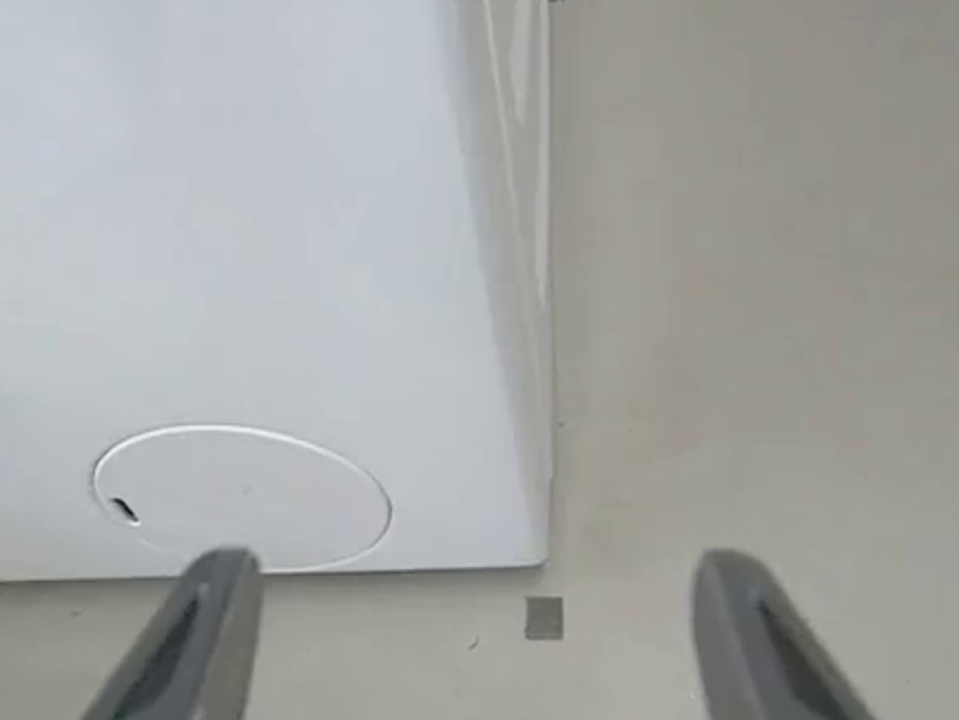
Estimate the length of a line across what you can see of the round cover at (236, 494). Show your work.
True size ≈ 11.2 cm
Opposite edges: (94, 471), (391, 521)
Size in pixels = √((391 - 94)² + (521 - 471)²) = 301 px
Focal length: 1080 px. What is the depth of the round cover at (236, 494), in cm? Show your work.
Distance from the camera = focal length · true size / size in pixels = 1080 · 11.2 / 301 = 40.2 cm
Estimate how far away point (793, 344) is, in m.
0.528
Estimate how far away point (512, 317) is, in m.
0.322
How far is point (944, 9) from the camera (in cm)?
62.6
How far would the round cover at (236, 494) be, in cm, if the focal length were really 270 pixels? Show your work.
Distance from the camera = focal length · true size / size in pixels = 270 · 11.2 / 301 = 10.0 cm
